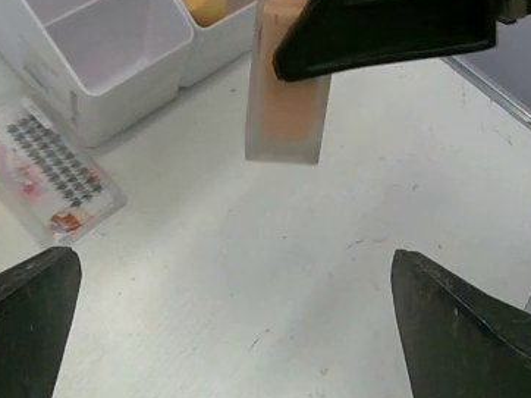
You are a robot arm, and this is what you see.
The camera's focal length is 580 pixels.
In a horizontally flipped print of this photo, which half, right or left, should you tell a friend to check for the part of the white compartment box at (110, 90)? Right.
If the hand sits mid-frame, which side of it, right or left, has less room to spare because of the white compartment box at (110, 90)? Left.
